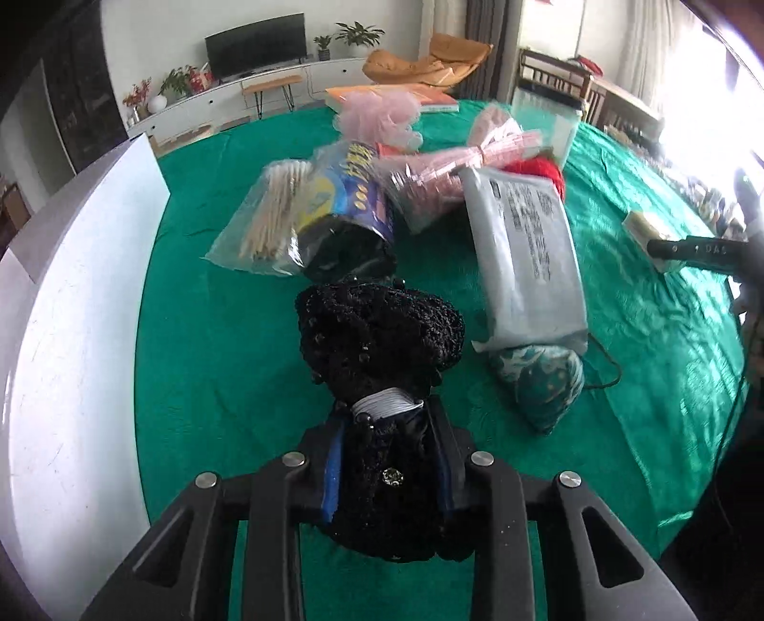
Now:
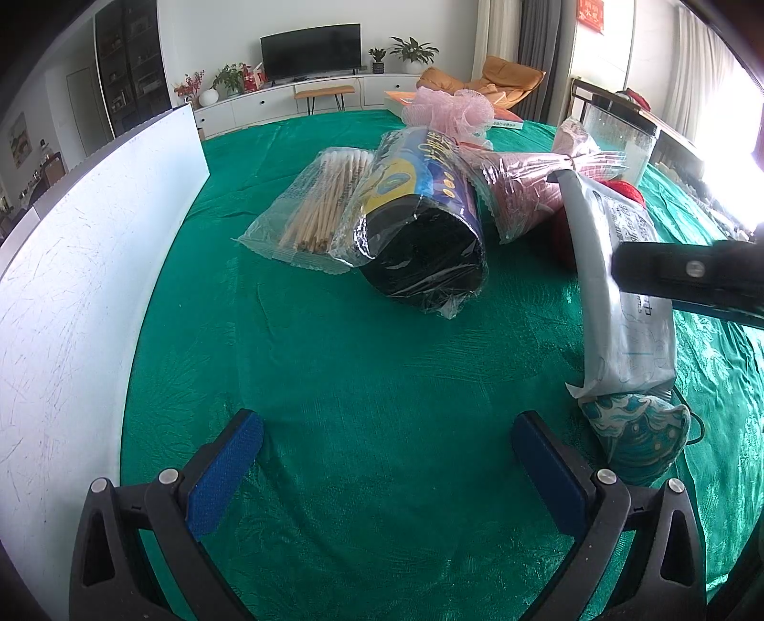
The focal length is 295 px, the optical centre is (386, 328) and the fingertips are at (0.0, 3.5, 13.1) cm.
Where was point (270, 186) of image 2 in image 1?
[226, 200]
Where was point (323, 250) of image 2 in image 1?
[274, 257]
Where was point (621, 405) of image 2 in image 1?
[520, 355]
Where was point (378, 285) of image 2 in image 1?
[318, 281]
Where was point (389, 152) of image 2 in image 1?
[318, 168]
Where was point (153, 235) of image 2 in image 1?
[131, 261]
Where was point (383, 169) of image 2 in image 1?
[312, 187]
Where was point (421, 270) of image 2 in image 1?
[346, 267]
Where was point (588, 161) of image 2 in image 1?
[502, 146]
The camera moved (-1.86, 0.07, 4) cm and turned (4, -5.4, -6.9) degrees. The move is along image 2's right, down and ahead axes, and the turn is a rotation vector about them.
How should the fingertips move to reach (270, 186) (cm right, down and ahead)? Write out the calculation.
In image 1: (226, 200)
Lens distortion: too large to triangulate
Depth by eye ~ 23.0 cm
Right of the camera ~ -10.5 cm
Down from the camera ~ -12.9 cm
Offset = (right, down, depth) - fingertips = (-10.5, -12.9, 23.0) - (0.0, 3.5, 13.1) = (-10.5, -16.4, 9.9) cm
Is that point where the fingertips would close? no
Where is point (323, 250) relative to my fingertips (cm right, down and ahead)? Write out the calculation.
In image 1: (274, 257)
Lens distortion: too large to triangulate
Depth by eye ~ 15.9 cm
Right of the camera ~ -3.5 cm
Down from the camera ~ -4.4 cm
Offset = (right, down, depth) - fingertips = (-3.5, -4.4, 15.9) - (0.0, 3.5, 13.1) = (-3.5, -7.9, 2.8) cm
Is that point where the fingertips would close? no
